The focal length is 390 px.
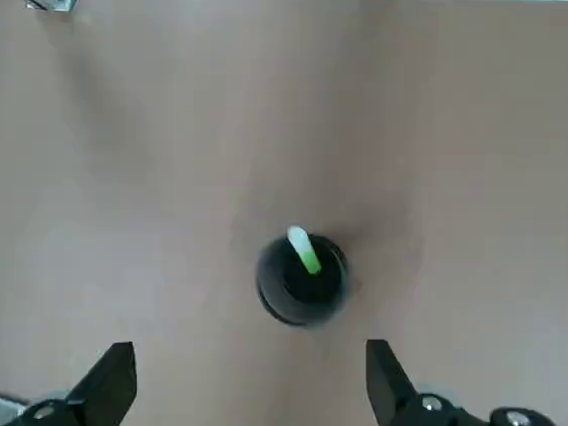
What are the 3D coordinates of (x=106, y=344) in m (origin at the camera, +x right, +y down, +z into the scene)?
(-0.237, 0.176, 0.521)

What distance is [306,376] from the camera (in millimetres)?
464

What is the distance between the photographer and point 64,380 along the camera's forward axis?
0.531 m

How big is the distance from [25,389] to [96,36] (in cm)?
51.0

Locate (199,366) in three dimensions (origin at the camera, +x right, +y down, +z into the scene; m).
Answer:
(-0.106, 0.193, 0.492)

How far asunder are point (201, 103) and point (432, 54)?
0.291 m

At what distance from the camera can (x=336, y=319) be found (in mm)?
461

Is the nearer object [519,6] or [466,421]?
[466,421]

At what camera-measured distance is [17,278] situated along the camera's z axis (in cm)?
55.6

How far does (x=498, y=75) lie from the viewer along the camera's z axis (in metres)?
0.439

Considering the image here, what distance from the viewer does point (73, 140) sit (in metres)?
0.550

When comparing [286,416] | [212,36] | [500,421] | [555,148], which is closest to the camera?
[500,421]

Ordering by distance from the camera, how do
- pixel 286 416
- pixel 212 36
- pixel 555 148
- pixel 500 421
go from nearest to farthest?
pixel 500 421 < pixel 555 148 < pixel 286 416 < pixel 212 36

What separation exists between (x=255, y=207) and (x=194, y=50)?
0.758ft

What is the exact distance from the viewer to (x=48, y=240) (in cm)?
54.9

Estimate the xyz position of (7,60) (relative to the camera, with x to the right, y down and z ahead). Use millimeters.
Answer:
(-424, -235, 583)

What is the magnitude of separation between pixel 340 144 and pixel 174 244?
0.810 ft

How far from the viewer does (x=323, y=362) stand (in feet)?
1.514

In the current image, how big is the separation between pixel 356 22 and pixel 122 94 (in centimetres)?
32.9

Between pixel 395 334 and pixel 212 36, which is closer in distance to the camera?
pixel 395 334

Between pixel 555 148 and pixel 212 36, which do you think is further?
pixel 212 36

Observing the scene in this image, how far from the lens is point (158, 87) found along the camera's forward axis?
0.527m

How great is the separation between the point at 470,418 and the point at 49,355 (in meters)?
0.594
